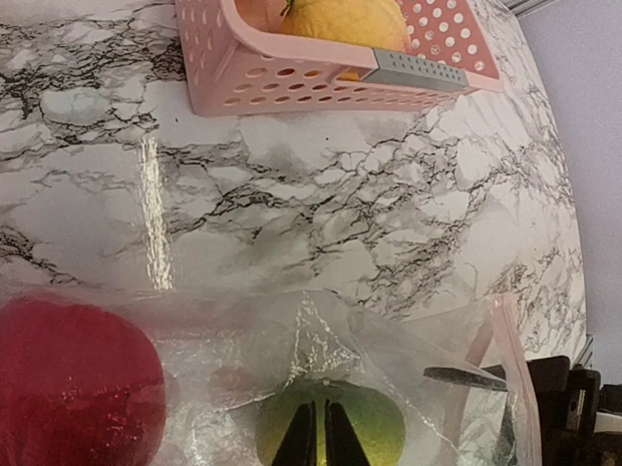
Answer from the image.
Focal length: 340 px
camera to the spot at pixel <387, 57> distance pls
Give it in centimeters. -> 13.4 cm
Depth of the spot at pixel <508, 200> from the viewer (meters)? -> 0.341 m
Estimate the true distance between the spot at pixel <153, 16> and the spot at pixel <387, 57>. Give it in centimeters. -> 14.5 cm
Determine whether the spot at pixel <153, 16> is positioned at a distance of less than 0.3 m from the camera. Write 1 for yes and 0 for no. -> 1
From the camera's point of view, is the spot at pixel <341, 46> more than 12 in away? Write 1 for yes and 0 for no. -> 0
